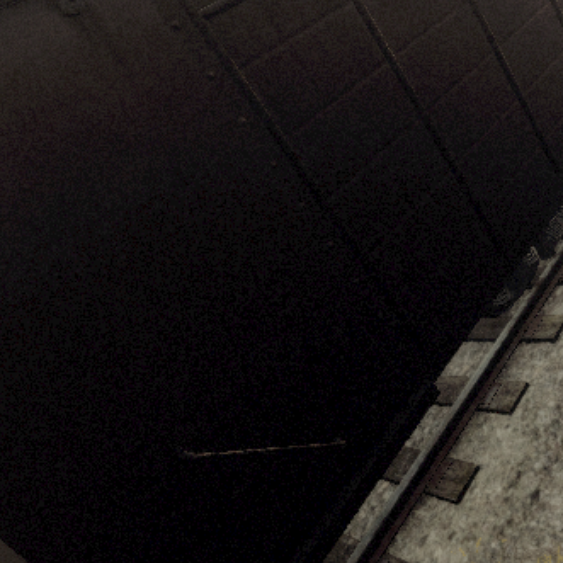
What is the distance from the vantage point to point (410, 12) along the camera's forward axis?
4461 mm

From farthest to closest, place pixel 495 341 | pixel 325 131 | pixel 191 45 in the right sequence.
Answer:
pixel 495 341
pixel 325 131
pixel 191 45

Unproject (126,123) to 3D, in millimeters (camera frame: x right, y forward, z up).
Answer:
(-836, 3220, 891)

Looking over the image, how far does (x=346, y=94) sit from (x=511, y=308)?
3.82 metres

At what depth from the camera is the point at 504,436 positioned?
4.81 m

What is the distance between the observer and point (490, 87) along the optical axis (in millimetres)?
4895

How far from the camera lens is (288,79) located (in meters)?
3.81

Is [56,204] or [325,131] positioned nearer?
[56,204]

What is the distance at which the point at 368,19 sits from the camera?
4.17 metres

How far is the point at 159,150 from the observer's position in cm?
329

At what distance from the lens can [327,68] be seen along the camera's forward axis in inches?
157

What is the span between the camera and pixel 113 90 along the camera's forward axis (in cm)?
320

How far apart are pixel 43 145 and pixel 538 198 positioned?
14.1 feet

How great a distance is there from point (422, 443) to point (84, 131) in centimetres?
428

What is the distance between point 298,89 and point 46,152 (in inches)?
67.0

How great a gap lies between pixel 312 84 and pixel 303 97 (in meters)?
0.14

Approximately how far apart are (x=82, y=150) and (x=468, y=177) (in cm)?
311

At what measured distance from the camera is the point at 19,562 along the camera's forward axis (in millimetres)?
5778

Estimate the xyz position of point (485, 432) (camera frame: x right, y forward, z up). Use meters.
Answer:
(1.99, 5.01, -1.46)

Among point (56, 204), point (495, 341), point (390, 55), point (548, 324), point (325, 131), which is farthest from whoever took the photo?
point (495, 341)

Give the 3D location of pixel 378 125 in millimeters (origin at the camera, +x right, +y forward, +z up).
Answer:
(779, 4166, 1218)

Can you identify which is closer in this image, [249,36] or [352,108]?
[249,36]
